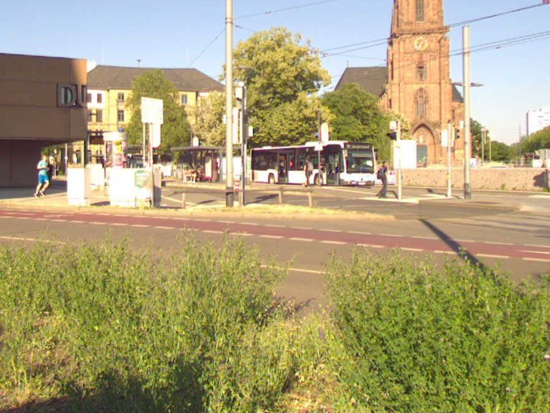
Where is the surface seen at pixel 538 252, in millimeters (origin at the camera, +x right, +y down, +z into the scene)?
(4475, 734, 11546)

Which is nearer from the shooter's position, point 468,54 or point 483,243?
point 483,243

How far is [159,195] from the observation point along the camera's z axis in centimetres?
2014

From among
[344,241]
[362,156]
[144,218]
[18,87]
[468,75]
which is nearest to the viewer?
[344,241]

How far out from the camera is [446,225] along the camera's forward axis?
16.7 meters

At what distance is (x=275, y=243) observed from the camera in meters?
12.1

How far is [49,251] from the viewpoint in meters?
10.7

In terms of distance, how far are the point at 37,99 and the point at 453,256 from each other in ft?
94.1

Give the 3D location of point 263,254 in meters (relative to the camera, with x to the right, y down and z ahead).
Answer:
(-0.22, 0.78, 10.70)

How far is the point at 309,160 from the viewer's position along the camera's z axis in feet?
116

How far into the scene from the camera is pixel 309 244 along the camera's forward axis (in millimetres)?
12001

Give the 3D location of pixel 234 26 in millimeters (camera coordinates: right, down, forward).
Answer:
(-1395, -6043, 20917)

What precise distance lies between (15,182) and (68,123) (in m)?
5.57

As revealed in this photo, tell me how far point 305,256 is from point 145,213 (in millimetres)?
8309

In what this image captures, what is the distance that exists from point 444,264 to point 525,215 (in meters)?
12.6

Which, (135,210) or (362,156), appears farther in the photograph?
(362,156)

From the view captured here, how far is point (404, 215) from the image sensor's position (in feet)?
67.7

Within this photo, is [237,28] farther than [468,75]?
No

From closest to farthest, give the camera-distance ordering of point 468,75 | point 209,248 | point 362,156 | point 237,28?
point 209,248
point 237,28
point 468,75
point 362,156

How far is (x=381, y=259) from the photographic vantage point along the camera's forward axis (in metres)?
10.4

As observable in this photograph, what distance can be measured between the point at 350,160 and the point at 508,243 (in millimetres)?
28008

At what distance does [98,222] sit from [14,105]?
20798 mm

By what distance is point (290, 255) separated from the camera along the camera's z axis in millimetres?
10738
